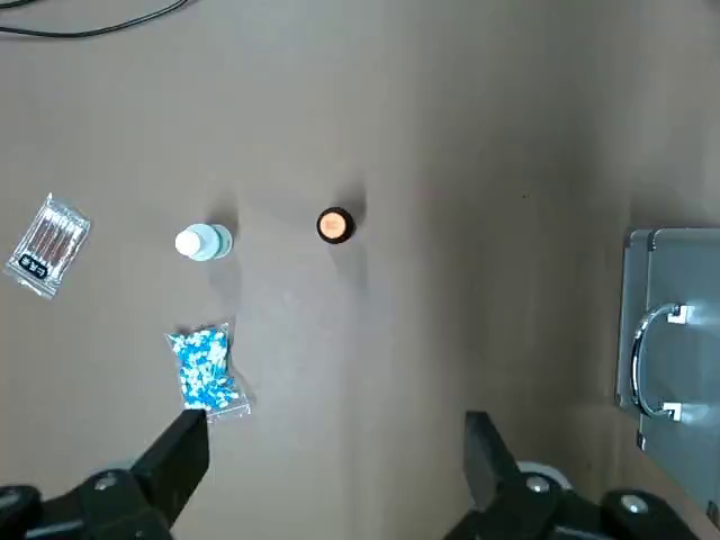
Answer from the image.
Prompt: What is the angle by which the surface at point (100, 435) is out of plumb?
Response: 90°

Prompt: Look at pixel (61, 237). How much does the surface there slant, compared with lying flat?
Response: 0°

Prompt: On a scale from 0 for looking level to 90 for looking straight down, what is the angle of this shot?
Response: 85°

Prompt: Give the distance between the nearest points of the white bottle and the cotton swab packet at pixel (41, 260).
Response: 0.181 meters

